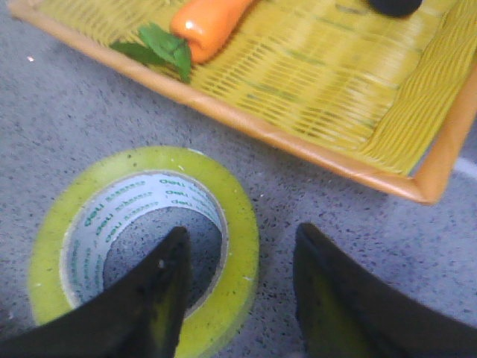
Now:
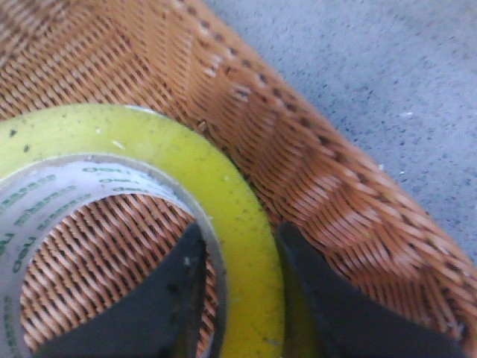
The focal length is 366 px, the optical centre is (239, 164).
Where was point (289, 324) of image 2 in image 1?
on the gripper
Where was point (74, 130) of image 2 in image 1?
moved
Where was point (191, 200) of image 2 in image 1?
moved
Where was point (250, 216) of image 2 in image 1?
moved
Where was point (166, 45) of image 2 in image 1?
out of view
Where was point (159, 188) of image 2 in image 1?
moved
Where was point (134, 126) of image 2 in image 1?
moved
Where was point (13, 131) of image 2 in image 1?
moved
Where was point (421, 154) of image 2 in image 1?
hidden
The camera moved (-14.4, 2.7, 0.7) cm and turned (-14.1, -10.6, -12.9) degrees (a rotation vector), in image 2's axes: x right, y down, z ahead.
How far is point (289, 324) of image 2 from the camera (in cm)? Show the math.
Same point in image 1: it moves with the camera, so can't triangulate
Depth by eye ~ 6.0 cm
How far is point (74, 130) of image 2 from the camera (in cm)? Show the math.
Same point in image 1: it moved, so can't triangulate
Depth by eye ~ 9.6 cm
